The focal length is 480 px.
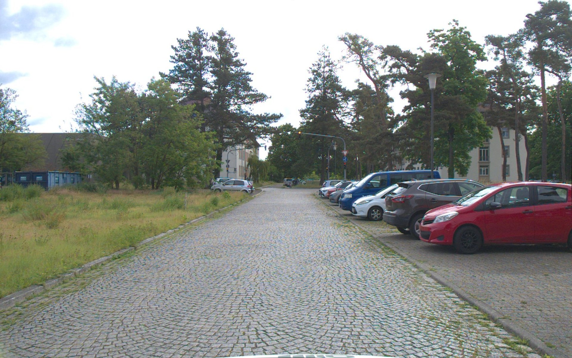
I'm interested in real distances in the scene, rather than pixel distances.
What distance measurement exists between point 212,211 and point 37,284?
15560mm

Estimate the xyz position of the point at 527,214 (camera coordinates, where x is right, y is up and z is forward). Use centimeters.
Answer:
(514, -78, 1044)

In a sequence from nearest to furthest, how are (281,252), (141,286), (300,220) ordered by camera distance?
(141,286) < (281,252) < (300,220)

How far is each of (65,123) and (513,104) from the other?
6636 cm

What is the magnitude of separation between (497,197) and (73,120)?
40.7m

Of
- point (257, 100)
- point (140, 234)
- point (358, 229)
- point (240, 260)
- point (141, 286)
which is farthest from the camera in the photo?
point (257, 100)

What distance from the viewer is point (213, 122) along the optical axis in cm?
6158

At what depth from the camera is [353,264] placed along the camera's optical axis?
8951 millimetres

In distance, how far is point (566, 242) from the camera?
1040cm

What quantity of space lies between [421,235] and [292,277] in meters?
5.04

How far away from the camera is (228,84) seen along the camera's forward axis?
65.0 meters

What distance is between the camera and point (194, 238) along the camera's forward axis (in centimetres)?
1324

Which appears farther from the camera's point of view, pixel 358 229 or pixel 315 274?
pixel 358 229

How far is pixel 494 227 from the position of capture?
10448 mm

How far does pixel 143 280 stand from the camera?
25.1 feet

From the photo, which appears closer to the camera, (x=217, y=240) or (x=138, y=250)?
(x=138, y=250)

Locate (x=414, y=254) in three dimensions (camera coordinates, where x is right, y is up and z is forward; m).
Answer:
(2.67, -1.61, 10.37)

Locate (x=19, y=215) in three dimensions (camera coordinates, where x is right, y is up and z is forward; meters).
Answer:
(-10.75, -1.49, 19.08)

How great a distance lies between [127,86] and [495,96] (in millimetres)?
58687

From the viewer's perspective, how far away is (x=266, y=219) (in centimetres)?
1923

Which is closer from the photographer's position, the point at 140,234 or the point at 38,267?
the point at 38,267

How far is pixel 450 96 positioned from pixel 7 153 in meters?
62.5

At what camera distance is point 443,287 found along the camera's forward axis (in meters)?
7.34
